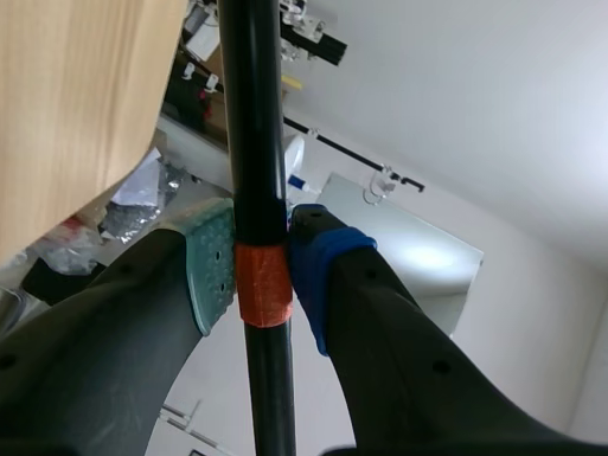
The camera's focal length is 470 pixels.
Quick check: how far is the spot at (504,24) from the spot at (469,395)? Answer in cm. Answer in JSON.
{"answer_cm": 155}
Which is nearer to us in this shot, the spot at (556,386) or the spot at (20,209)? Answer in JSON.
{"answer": "spot at (20,209)"}
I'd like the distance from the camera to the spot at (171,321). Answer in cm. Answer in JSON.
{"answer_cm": 9}
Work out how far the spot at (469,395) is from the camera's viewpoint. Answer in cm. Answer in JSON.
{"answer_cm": 6}
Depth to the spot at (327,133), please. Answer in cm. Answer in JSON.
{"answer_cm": 237}
